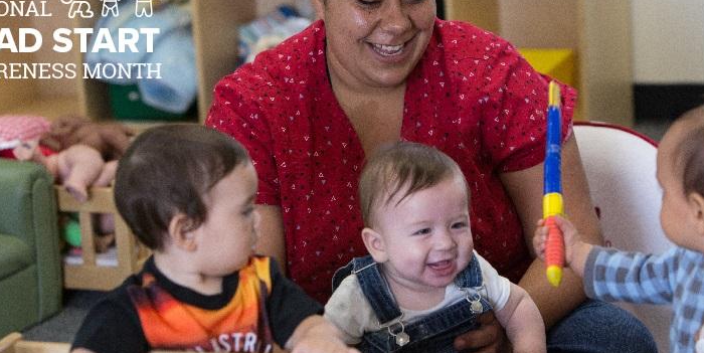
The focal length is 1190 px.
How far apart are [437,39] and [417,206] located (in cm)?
42

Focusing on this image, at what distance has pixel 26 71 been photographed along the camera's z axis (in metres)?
4.07

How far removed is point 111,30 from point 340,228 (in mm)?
2024

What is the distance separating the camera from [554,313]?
1761 millimetres

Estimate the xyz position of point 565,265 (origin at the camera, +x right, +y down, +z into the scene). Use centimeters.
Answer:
(27, 11, 150)

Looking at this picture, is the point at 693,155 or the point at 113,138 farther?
the point at 113,138

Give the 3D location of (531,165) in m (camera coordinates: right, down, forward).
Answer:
(0.27, -0.02, 1.81)

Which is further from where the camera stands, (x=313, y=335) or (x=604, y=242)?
(x=604, y=242)

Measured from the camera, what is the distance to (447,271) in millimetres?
1551

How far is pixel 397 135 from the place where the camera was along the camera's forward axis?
184 cm

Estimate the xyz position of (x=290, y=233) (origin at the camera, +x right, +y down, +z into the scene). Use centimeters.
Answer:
(-9, 9, 180)

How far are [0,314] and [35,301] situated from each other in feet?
0.55

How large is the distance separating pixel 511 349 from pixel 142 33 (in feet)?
7.01

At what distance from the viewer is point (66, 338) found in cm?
292

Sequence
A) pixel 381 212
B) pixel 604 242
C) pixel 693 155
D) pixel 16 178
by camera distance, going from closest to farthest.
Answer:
pixel 693 155 → pixel 381 212 → pixel 604 242 → pixel 16 178

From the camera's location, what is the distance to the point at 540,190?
1.82 metres

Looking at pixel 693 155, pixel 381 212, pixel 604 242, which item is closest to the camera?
pixel 693 155

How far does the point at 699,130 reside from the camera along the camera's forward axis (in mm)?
1258

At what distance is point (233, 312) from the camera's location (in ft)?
4.40

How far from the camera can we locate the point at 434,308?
1.60 m

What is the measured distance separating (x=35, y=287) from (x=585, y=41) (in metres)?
1.75

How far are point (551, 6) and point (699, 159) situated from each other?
9.25ft

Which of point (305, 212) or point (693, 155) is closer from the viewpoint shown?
point (693, 155)
